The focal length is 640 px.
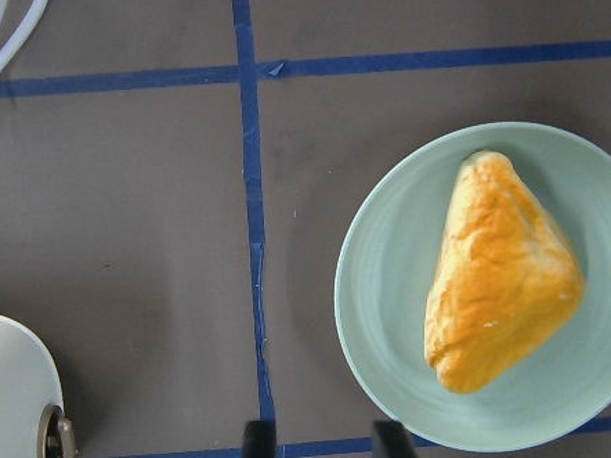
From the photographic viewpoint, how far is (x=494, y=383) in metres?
0.412

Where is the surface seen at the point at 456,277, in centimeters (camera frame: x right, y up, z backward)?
(8.5, -2.7, -36.3)

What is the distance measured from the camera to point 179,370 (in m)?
0.403

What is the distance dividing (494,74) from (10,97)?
0.940ft

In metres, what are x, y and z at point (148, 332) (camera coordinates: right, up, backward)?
(-0.098, -0.065, -0.397)

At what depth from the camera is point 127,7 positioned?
36.4 centimetres

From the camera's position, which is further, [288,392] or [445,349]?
[288,392]

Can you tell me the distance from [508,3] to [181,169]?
0.217 meters

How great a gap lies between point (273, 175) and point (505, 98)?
147mm

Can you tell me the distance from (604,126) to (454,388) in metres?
0.184

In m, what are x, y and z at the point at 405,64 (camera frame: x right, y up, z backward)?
(0.059, 0.098, -0.381)

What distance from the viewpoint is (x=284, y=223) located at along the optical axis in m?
0.392

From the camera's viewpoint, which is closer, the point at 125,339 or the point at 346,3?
the point at 346,3

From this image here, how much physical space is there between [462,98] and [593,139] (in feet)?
0.283

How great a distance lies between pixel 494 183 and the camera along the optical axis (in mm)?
360

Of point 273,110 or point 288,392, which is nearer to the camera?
point 273,110

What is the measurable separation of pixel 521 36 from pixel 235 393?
0.281 metres

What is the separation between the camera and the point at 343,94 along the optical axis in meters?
0.382

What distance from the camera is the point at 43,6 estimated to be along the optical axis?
1.174ft

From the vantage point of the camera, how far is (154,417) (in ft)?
1.333

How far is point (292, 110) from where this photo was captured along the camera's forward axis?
1.250 ft
